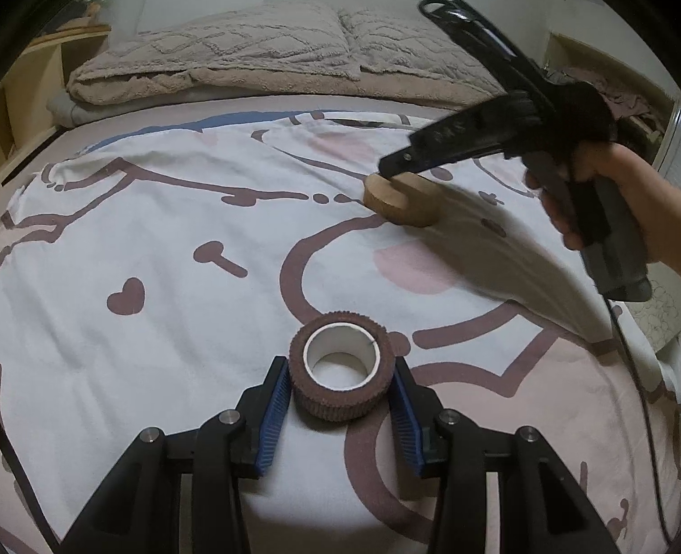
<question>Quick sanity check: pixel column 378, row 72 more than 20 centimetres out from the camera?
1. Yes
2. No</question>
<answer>1</answer>
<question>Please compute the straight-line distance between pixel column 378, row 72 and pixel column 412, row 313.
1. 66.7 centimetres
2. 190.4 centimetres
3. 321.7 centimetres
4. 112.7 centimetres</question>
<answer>1</answer>
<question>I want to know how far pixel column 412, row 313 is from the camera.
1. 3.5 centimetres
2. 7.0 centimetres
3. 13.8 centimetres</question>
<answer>3</answer>
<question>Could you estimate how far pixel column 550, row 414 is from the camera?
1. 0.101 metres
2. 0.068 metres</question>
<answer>1</answer>
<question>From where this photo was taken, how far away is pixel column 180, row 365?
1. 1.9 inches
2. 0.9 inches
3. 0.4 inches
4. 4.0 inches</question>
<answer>4</answer>
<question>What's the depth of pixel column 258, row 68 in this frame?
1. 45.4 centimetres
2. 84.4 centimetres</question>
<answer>1</answer>
